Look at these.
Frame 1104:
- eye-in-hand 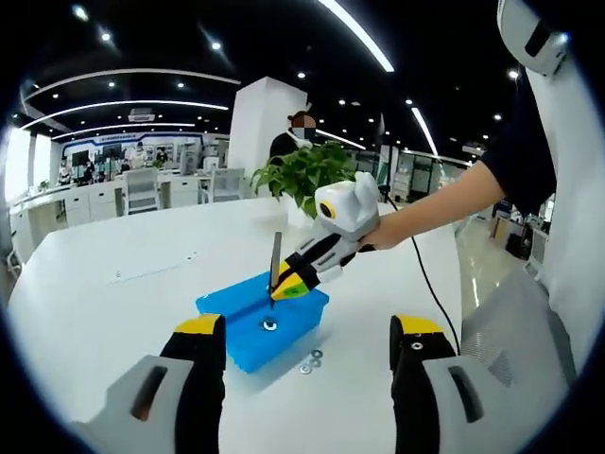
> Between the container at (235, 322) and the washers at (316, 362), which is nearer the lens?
the washers
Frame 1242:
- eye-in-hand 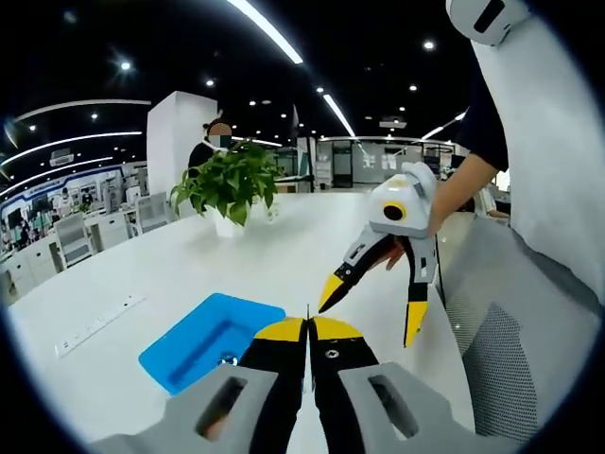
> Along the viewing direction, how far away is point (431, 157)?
4975 mm
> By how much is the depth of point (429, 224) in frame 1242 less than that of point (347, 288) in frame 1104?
192 mm
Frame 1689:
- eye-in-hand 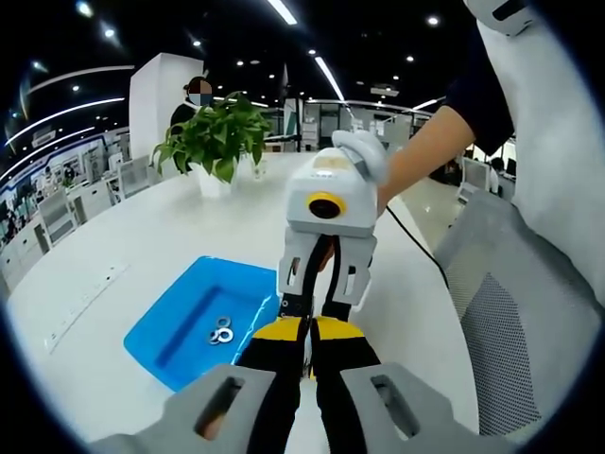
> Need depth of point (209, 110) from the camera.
505 mm
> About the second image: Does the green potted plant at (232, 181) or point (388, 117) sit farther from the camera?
point (388, 117)
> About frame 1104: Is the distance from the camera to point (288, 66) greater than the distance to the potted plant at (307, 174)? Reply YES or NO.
YES
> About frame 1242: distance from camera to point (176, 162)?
2526 mm
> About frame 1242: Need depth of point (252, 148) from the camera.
629 mm
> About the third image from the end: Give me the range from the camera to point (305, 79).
3031 mm
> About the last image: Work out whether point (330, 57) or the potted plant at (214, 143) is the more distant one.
point (330, 57)
